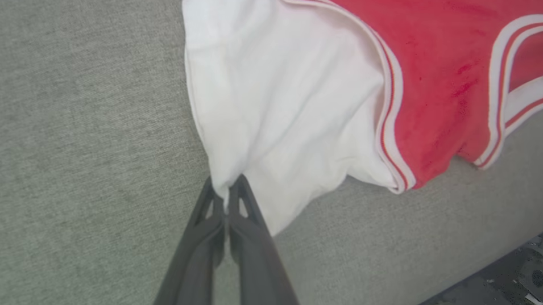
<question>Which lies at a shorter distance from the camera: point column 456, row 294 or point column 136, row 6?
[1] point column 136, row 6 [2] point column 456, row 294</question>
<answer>1</answer>
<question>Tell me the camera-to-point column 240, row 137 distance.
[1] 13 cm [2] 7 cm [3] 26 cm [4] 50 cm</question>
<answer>1</answer>
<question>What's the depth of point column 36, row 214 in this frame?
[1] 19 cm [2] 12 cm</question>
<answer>2</answer>
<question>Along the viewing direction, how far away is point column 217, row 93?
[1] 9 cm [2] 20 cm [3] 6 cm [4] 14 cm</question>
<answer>4</answer>
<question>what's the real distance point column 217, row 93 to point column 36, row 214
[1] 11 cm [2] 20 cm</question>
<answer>1</answer>
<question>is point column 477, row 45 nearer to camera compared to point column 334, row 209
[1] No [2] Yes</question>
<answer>1</answer>
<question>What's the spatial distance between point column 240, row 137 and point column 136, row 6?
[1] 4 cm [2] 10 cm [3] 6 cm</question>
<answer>2</answer>
